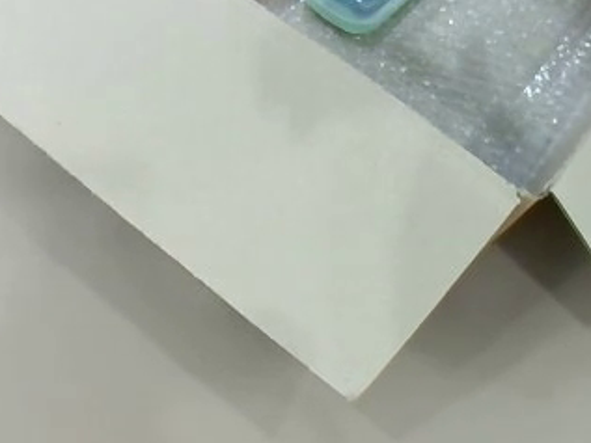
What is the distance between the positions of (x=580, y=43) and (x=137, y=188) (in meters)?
0.31

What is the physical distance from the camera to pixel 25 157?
0.41 metres

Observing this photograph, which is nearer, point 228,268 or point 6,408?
point 228,268

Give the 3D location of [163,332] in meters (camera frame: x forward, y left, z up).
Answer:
(0.379, 0.076, -0.063)

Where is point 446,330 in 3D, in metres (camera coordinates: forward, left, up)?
(0.383, -0.088, -0.062)

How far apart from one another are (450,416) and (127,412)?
0.607 feet

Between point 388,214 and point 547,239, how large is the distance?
143 millimetres

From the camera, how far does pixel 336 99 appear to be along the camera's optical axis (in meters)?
0.32

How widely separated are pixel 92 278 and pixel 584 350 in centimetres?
30.0

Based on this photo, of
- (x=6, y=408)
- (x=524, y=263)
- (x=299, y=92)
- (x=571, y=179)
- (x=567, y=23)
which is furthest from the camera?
(x=567, y=23)

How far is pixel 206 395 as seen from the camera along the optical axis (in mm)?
369

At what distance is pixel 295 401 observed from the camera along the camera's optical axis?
369mm

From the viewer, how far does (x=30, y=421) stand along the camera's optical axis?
361mm

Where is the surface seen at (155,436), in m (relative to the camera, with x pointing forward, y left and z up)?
(0.361, 0.079, -0.120)

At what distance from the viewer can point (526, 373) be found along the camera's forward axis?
376mm

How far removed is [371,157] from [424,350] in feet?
0.42

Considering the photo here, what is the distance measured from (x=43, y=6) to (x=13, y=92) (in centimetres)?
5.3

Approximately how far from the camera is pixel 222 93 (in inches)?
13.06

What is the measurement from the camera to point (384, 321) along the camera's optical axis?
1.036ft

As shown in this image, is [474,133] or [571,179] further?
[474,133]

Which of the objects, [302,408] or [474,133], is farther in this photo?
[474,133]

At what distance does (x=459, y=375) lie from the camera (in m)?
0.38

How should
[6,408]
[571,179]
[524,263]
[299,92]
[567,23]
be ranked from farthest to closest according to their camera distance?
[567,23]
[524,263]
[6,408]
[299,92]
[571,179]
